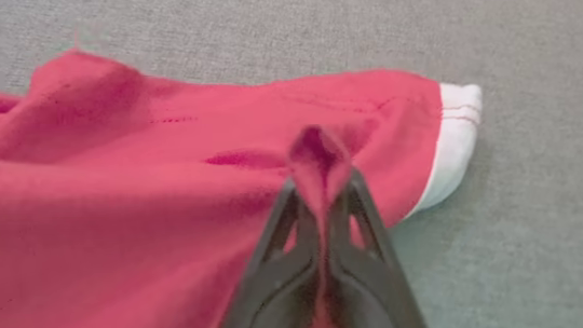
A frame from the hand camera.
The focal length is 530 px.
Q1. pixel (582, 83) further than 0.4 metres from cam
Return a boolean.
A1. False

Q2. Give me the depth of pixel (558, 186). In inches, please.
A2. 7.7 inches.

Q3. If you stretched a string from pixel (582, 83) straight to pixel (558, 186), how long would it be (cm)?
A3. 6.2 centimetres.

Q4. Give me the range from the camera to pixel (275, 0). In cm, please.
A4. 25.1 centimetres.

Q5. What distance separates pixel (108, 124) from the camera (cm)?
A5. 17.6 centimetres.

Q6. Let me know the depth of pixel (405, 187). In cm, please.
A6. 16.1 centimetres.

